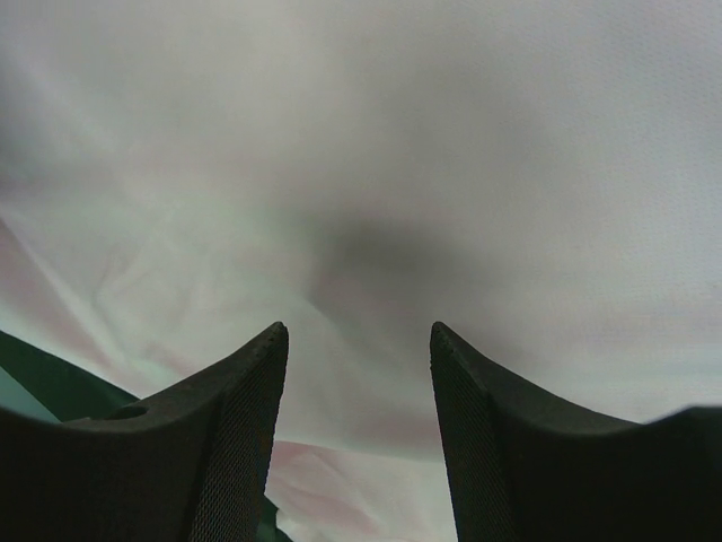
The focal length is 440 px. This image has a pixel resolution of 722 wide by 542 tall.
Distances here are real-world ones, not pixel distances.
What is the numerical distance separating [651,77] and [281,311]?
140 mm

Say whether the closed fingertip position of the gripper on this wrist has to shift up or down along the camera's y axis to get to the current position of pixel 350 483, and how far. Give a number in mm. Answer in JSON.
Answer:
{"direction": "down", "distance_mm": 79}

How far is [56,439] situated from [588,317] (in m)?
0.140

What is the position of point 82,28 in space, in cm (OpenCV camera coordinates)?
(-9.8, -8.7, 15.4)

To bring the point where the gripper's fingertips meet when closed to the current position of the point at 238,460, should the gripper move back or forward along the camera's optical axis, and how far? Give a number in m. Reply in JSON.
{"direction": "back", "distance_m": 0.059}

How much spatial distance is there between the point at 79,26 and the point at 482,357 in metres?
0.173

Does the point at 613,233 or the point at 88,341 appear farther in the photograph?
the point at 88,341

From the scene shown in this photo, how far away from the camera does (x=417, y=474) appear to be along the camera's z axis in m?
0.194

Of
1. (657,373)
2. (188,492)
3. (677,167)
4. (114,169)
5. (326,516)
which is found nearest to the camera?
(188,492)

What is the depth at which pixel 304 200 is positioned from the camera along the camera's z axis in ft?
0.505

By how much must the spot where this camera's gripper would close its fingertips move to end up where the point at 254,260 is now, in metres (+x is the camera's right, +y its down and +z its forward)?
(-0.040, -0.025, 0.023)

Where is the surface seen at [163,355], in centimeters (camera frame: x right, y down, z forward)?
(-9.8, 3.9, 21.8)

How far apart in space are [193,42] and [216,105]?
20 millimetres

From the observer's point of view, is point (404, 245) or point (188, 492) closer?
point (188, 492)

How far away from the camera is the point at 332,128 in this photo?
0.458 feet

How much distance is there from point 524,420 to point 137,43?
0.165 m

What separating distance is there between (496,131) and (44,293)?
0.232 meters

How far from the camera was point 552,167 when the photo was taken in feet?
0.405

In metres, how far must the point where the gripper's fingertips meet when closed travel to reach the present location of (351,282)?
0.021

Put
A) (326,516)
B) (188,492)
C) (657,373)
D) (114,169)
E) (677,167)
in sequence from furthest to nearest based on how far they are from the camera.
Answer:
(326,516) > (114,169) > (657,373) > (677,167) > (188,492)

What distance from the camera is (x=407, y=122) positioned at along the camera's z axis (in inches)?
5.17

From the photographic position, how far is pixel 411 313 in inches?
6.28

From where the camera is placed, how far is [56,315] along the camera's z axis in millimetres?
231

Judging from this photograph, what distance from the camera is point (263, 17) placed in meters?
0.132

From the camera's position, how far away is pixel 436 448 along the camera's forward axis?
0.183 meters

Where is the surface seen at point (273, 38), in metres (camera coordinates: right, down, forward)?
(-0.027, -0.072, 0.133)

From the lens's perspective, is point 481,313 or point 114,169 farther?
point 114,169
